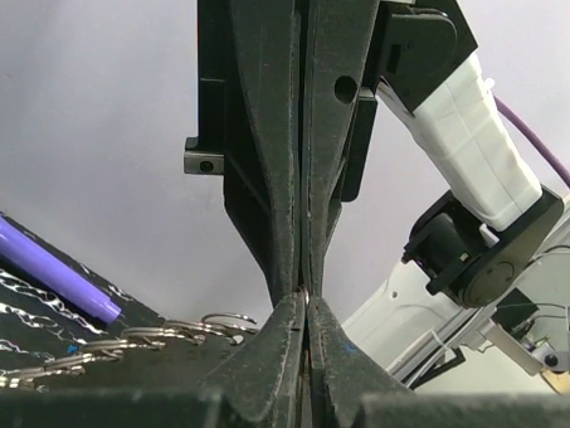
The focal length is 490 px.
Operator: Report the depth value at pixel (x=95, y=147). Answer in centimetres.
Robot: Close to 69.5 centimetres.
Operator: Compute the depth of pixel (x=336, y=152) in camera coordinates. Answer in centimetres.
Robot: It's 16.6 centimetres away.
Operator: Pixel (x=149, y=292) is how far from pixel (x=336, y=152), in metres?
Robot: The distance is about 0.658 metres.
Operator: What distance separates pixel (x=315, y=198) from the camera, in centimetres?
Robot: That's 16.1 centimetres.
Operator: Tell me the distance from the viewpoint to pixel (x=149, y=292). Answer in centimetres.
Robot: Roughly 76.6 centimetres.
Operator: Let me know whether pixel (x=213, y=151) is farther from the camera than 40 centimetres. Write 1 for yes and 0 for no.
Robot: 0
